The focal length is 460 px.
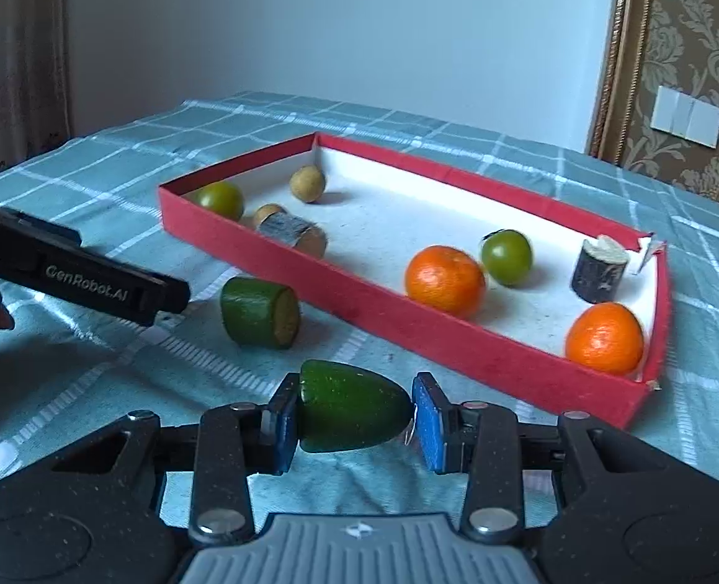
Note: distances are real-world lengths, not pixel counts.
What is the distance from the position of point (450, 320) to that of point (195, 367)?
0.119 metres

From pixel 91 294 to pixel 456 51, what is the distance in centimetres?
86.4

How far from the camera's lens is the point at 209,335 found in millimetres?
227

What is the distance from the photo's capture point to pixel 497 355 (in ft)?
0.649

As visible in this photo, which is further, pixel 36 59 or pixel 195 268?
pixel 36 59

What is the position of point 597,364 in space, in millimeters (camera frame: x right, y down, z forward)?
(111, 35, 196)

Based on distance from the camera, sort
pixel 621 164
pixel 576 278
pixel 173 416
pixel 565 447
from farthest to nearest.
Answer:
pixel 621 164 > pixel 576 278 > pixel 173 416 > pixel 565 447

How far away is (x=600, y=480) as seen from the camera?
0.063 metres

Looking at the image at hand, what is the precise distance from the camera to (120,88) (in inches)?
37.35

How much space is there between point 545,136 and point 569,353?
2.627ft

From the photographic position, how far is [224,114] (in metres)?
0.613

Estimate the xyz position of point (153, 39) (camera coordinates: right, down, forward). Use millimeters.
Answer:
(-476, -576, 878)

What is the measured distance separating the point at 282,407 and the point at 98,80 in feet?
3.885

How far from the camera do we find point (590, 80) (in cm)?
76.8

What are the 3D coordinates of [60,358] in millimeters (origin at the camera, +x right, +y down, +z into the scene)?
(-149, 34, 195)

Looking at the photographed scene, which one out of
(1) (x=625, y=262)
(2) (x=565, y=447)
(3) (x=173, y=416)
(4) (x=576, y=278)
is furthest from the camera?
(4) (x=576, y=278)

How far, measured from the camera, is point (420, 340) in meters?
0.219

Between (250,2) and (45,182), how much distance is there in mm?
668

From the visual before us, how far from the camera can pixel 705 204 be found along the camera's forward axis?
52.1 centimetres

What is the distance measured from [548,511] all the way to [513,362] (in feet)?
0.224

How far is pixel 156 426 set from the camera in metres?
0.084

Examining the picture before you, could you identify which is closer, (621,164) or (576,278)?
(576,278)

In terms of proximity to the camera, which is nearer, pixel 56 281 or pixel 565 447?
pixel 565 447
